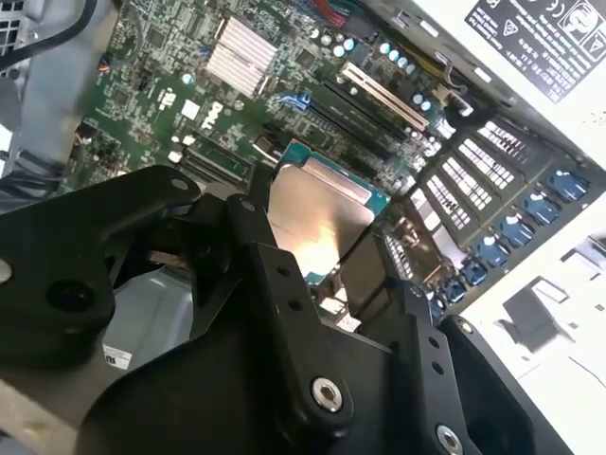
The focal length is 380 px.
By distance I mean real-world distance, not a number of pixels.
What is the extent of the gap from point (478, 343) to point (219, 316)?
2.83 inches

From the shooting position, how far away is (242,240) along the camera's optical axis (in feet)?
0.323

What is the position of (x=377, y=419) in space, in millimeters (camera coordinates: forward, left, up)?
(70, -14, -36)

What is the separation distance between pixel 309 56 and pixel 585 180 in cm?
21.0

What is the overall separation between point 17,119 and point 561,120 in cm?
33.1

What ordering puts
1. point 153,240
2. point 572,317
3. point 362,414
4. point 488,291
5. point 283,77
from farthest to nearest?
point 572,317, point 283,77, point 488,291, point 153,240, point 362,414

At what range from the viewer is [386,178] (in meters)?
0.357

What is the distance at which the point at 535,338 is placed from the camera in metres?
0.319

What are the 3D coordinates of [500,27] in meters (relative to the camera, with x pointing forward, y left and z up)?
(0.158, -0.084, 0.085)

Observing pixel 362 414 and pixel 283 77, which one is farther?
pixel 283 77

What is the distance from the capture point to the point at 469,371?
0.100m

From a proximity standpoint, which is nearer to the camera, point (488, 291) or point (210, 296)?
point (210, 296)

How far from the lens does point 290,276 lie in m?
0.086

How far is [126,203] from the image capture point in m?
0.088

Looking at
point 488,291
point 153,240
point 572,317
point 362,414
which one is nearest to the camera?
point 362,414

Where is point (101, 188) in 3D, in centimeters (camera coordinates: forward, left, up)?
(8.8, 4.7, 0.9)

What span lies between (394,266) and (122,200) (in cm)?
8.9

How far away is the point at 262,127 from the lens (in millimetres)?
329

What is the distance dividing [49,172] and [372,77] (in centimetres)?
32.0

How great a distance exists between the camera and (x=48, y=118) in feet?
1.106

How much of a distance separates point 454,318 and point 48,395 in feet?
0.331

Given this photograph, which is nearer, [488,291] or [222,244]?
[222,244]

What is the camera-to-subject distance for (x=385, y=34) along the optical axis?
28.7 centimetres
